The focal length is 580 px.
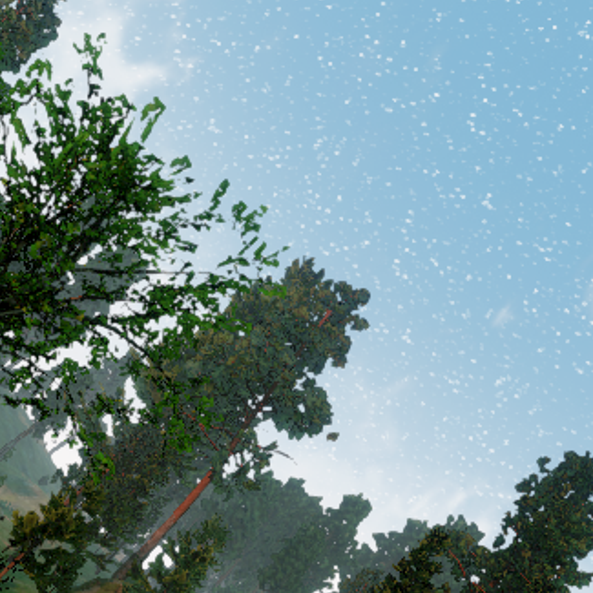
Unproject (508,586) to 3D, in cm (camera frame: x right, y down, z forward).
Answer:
(2247, 3128, 6184)

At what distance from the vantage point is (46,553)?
39.4 m

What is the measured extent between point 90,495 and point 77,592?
29823 millimetres

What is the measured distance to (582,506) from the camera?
65.5 m

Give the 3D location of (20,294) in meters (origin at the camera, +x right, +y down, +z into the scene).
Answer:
(-6.65, -0.04, 13.47)

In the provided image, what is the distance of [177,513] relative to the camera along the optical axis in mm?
71006

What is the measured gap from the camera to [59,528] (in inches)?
1551

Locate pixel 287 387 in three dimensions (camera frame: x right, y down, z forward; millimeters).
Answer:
(-1520, 12546, 78027)

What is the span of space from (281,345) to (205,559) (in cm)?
3129

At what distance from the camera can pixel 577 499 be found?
67.0 meters

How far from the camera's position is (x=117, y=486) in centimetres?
7254

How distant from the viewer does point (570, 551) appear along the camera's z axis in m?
61.3

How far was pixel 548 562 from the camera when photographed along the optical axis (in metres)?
61.9

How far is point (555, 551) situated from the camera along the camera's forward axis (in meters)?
61.7
